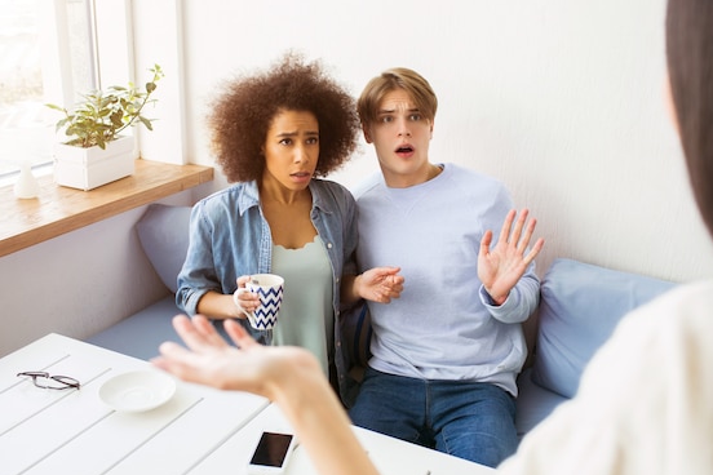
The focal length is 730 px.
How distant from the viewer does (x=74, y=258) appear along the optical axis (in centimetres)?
236

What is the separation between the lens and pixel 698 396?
20.3 inches

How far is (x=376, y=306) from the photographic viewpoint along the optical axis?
2.04 meters

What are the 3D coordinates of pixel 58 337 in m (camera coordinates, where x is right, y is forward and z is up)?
(-0.72, 1.77, -0.24)

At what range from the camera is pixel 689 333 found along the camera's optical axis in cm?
53

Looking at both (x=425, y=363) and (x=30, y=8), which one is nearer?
(x=425, y=363)

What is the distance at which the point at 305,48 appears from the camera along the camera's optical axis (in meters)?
2.42

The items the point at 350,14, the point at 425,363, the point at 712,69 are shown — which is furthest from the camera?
the point at 350,14

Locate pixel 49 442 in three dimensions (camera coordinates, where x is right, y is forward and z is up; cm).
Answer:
(-58, 138, -39)

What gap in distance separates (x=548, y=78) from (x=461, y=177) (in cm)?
38

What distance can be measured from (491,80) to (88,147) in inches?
51.5

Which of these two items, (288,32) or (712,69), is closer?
(712,69)

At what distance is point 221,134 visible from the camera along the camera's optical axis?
1.96 metres

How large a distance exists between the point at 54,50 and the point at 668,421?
8.34 ft

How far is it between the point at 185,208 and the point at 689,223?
160 cm

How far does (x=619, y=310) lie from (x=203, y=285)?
1117mm

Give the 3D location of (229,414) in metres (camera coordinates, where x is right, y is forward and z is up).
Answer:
(-0.26, 1.47, -0.36)

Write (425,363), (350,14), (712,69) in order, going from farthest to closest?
(350,14)
(425,363)
(712,69)

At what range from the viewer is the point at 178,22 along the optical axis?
8.56ft

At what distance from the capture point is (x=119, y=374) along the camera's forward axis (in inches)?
61.4

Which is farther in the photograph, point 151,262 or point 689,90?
point 151,262

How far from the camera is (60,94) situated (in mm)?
2605

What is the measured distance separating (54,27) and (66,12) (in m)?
0.09
